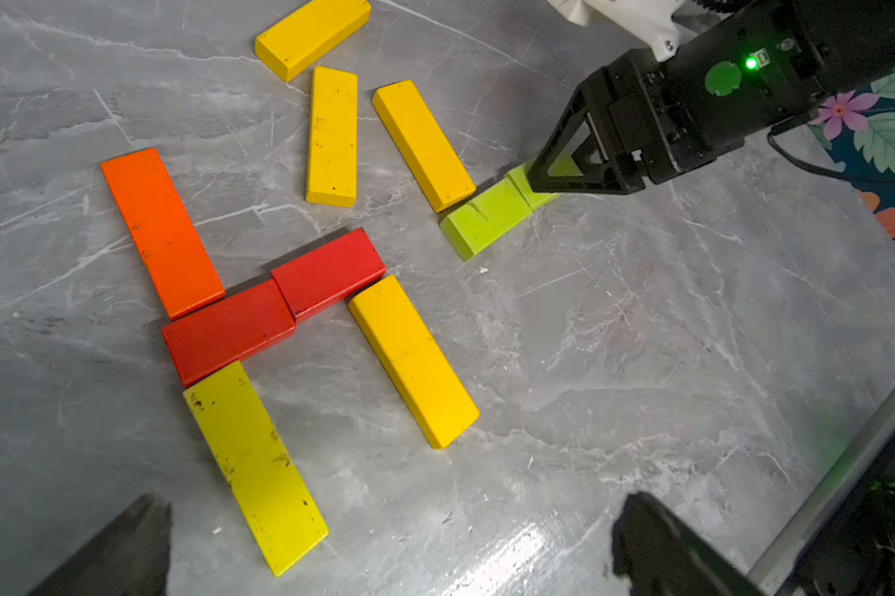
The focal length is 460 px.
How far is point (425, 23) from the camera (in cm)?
38.0
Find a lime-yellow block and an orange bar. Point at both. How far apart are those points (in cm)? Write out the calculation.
Lime-yellow block: at (282, 514), depth: about 21.4 cm
Orange bar: at (185, 278), depth: about 23.8 cm
Offset across the image: about 11.5 cm
Depth offset = 23.8 - 21.4 = 2.4 cm
Distance = sqrt(offset across the image^2 + depth offset^2) = sqrt(11.5^2 + 2.4^2) = 11.7 cm
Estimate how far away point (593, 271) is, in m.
0.34
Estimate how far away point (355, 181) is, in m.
0.29
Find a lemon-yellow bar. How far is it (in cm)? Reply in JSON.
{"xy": [327, 19], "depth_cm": 32.9}
